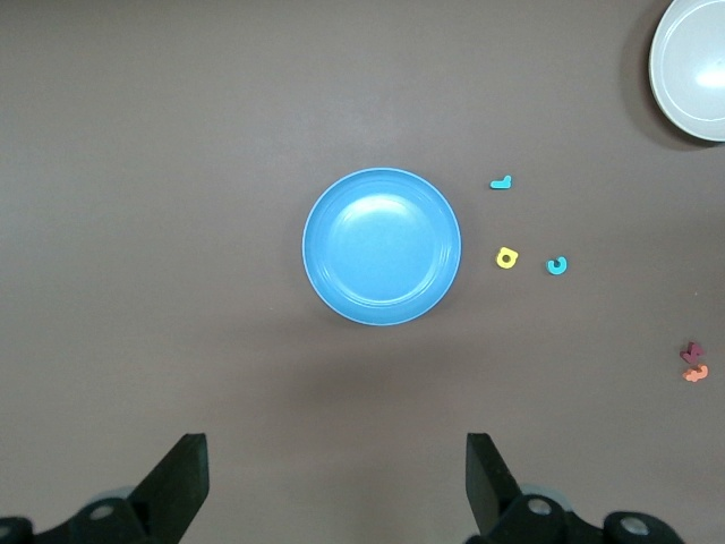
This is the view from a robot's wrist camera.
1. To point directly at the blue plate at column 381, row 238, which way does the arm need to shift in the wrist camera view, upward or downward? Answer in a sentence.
In image space, the end effector points at the blue plate at column 381, row 238 after moving up.
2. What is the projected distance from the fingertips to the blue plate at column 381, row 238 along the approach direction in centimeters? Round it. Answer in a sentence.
Ignoring sideways offset, the blue plate at column 381, row 238 is ahead of the fingertips along the gripper's pointing direction by 41 centimetres.
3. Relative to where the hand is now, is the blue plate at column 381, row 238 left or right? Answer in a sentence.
To bring the tool in line with the blue plate at column 381, row 238, nudge it right.
